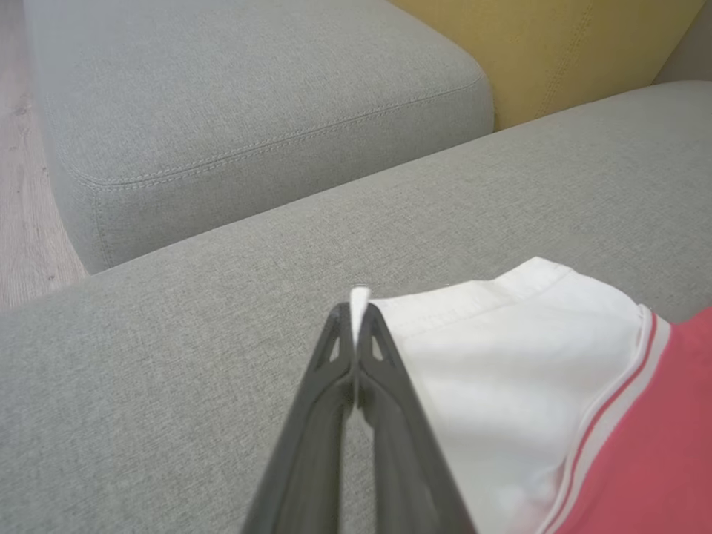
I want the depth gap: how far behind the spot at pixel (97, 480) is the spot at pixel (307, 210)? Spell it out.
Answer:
fourteen centimetres
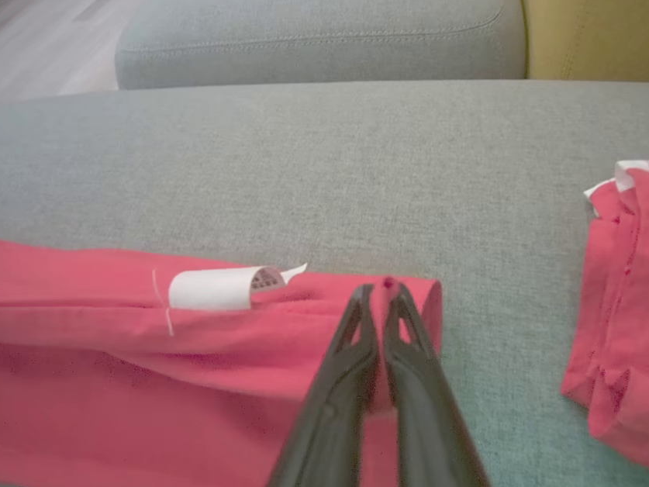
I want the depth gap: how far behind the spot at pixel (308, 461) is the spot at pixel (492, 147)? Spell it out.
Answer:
eighteen centimetres
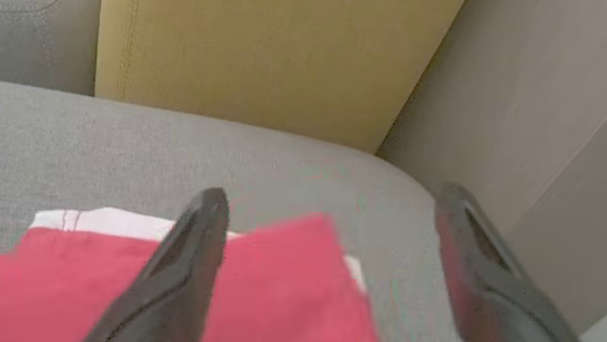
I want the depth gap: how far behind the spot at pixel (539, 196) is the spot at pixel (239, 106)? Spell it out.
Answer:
nine centimetres
